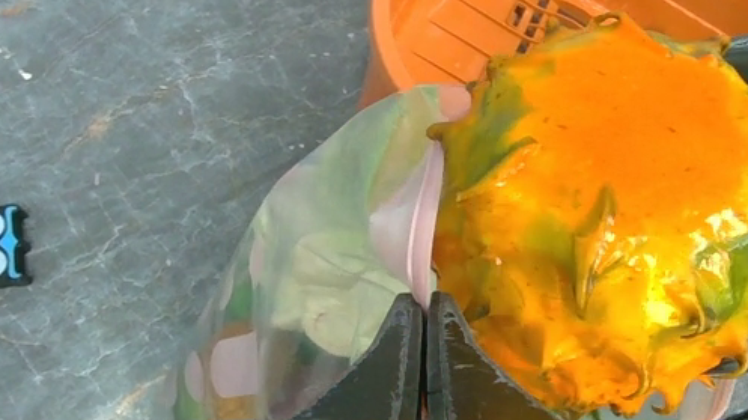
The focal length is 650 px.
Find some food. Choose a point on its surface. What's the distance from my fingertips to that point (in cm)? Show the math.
Where the fingertips would meet: at (426, 309), depth ≈ 14.9 cm
Food: at (625, 237), depth ≈ 13.0 cm
Ahead = object depth - fingertip depth = 13.0 - 14.9 = -1.9 cm
Right of the fingertips ≈ 4.0 cm
Down from the fingertips ≈ -1.7 cm
Total distance = sqrt(ahead^2 + right^2 + down^2) = sqrt((-1.9)^2 + 4.0^2 + (-1.7)^2) = 4.7 cm
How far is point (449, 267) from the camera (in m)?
0.16
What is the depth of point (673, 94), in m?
0.14
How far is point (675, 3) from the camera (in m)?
0.53
